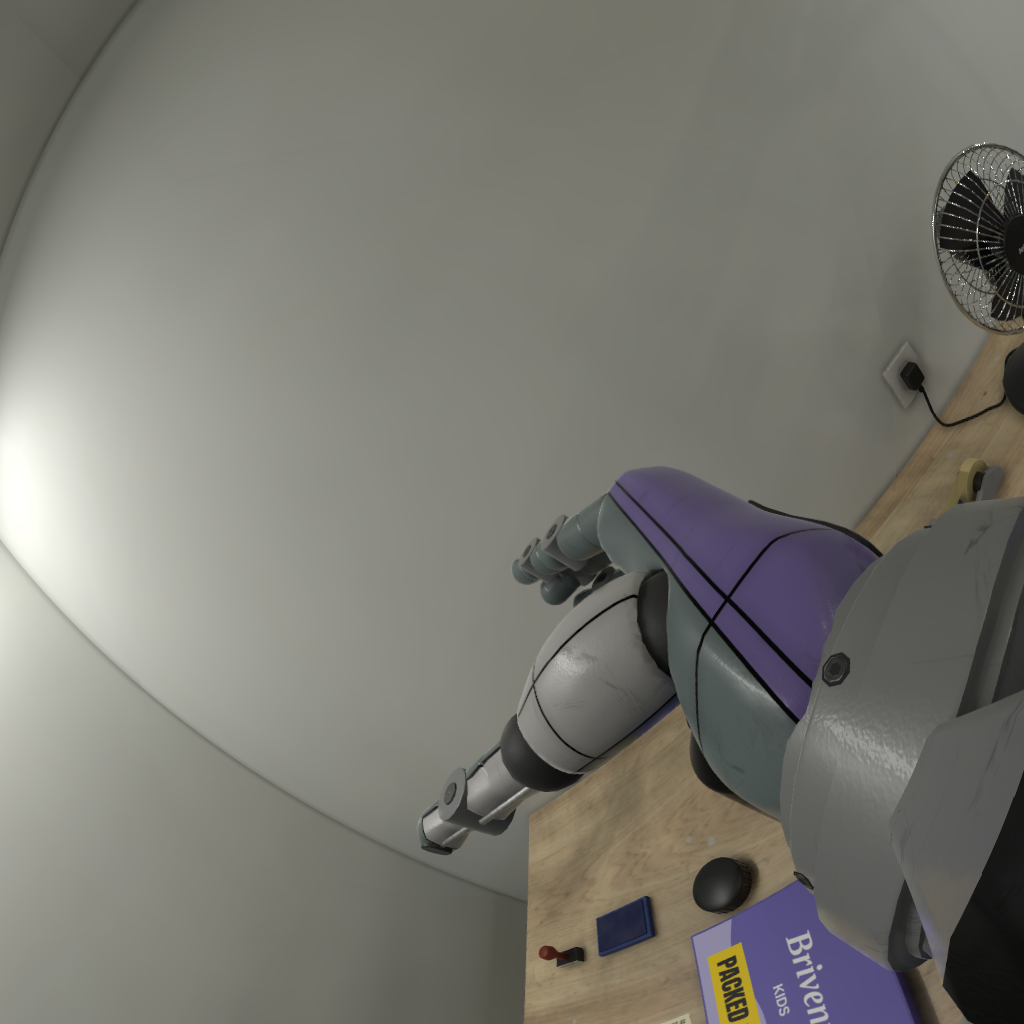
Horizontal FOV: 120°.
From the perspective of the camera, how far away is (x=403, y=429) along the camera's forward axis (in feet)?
2.31

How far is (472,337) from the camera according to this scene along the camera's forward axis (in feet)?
2.15

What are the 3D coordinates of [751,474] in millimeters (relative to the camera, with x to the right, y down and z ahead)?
(375, -59, 704)

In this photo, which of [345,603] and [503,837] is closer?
[345,603]

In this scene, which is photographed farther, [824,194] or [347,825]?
[347,825]

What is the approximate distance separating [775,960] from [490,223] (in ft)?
3.28

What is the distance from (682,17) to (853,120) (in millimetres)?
327

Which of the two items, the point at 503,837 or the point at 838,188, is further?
the point at 503,837

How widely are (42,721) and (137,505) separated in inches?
22.82

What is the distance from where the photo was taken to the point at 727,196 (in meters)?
0.56

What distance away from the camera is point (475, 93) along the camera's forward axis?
0.53 meters

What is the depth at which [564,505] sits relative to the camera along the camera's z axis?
73.4 centimetres

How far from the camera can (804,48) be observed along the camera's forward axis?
0.44 m

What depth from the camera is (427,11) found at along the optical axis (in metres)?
0.47

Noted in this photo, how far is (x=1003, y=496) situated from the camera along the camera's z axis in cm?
45.0

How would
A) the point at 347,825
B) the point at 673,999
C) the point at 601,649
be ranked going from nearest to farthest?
the point at 601,649
the point at 673,999
the point at 347,825

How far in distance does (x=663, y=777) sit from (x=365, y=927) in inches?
31.70

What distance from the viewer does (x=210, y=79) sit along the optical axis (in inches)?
19.46

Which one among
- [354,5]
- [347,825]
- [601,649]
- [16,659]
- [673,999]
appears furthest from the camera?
[347,825]

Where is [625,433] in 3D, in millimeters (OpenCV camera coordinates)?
(165, -114, 693)

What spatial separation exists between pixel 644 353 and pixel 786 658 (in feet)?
2.18

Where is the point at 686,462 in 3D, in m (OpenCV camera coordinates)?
(0.262, -0.074, 0.703)

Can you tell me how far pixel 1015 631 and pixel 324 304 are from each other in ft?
2.51
